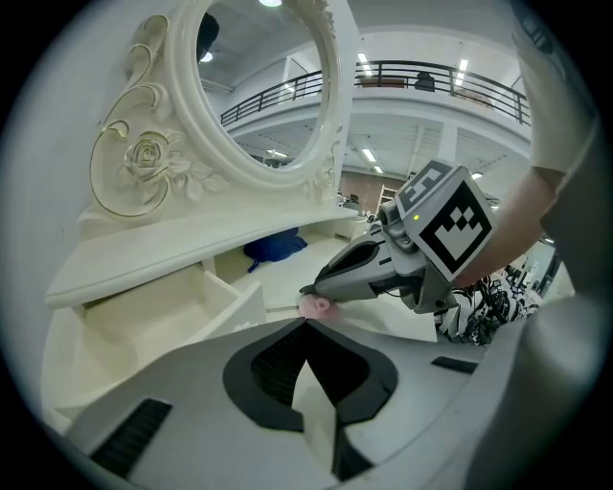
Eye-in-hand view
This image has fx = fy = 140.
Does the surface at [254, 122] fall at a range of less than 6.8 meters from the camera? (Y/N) Y
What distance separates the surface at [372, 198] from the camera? 5.28 meters
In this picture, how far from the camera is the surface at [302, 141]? 3.53 meters
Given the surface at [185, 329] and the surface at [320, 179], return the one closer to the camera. the surface at [185, 329]
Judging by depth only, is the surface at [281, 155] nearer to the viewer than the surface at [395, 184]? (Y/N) Y
